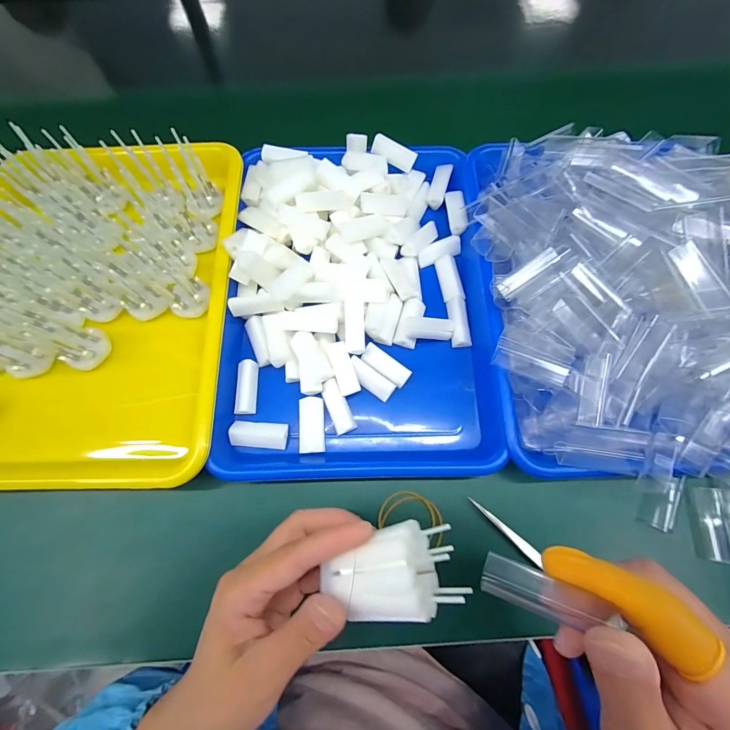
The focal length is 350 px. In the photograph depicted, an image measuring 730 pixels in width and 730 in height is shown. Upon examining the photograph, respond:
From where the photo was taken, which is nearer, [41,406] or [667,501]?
[667,501]

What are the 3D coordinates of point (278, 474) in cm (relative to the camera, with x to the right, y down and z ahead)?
(-7.1, 9.0, 28.4)

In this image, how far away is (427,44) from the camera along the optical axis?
154.5cm

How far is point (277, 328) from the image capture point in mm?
303

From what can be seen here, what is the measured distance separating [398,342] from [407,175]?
185mm

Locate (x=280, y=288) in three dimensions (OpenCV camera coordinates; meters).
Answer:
(-0.069, -0.063, 0.286)

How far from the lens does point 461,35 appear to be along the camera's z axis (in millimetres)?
1583

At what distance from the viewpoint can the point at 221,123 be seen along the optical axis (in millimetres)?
1238

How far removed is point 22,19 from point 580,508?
2.344 m

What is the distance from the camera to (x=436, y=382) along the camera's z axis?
0.315 m

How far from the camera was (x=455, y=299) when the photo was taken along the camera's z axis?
322mm

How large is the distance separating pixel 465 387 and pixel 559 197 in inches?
7.89

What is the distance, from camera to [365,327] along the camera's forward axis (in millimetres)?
301

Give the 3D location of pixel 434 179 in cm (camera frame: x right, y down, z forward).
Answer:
(7.4, -19.9, 37.1)

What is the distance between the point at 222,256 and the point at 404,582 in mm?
289

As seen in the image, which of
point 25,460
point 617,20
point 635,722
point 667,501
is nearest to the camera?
point 635,722

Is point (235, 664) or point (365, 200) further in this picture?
point (365, 200)

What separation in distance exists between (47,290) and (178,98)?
1.150 metres

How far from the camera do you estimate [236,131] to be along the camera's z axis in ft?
4.300

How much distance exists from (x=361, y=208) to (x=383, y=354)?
0.484 ft

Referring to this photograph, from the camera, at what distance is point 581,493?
29.4 cm

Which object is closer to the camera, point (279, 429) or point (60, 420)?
point (279, 429)

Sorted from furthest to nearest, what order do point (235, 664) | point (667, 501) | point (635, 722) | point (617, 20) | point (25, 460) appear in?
point (617, 20) → point (25, 460) → point (667, 501) → point (235, 664) → point (635, 722)
